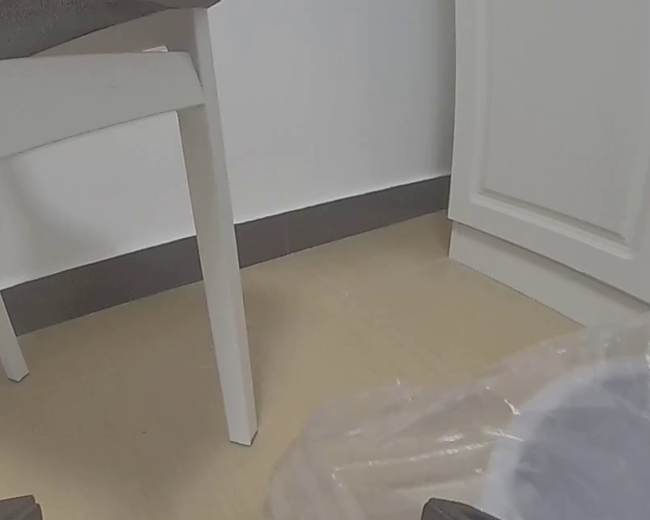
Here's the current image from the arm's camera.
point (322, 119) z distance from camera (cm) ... 82.5
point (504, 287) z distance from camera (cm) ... 76.3
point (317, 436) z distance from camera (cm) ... 43.6
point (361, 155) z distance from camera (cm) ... 91.3
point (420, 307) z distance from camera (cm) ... 70.1
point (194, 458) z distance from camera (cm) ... 40.5
